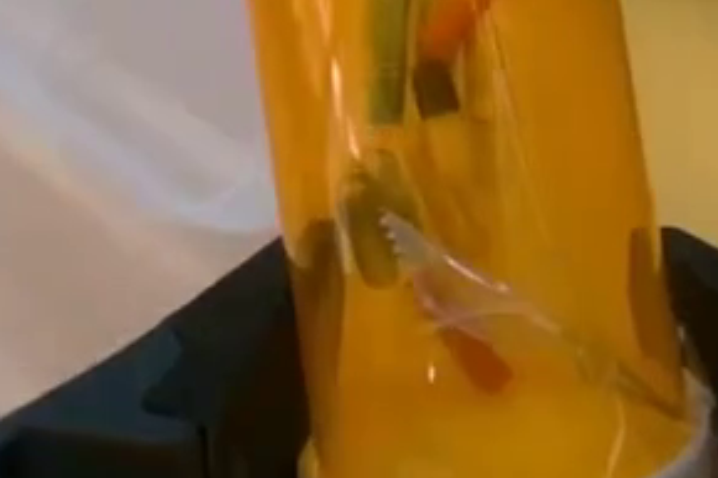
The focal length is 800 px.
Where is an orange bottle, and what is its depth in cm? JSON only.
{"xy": [459, 164], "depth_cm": 7.3}
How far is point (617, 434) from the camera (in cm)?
7.1
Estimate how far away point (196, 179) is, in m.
0.262
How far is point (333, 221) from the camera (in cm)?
7.5
